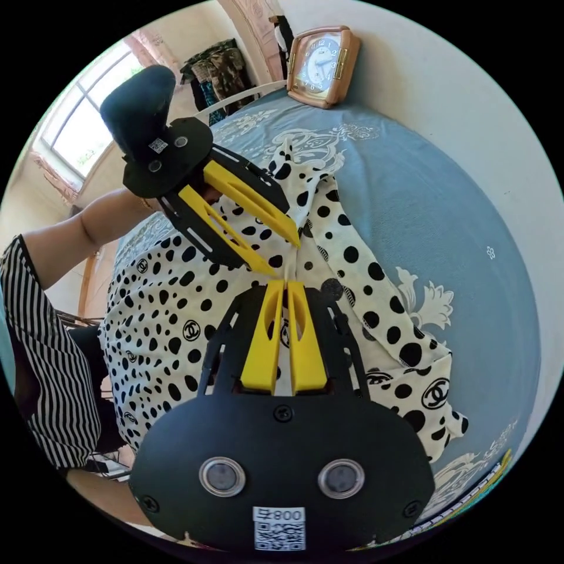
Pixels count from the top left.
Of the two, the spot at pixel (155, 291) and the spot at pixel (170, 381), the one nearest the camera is the spot at pixel (170, 381).
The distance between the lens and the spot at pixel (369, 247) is 0.212 meters.
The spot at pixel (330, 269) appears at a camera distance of 0.218 meters.
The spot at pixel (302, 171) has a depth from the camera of 0.248 meters.
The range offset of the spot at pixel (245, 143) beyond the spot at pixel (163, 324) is 0.131 meters.
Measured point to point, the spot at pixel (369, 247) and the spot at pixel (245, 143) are 0.500 meters apart.
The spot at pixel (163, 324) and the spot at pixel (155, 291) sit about 0.080 meters from each other.
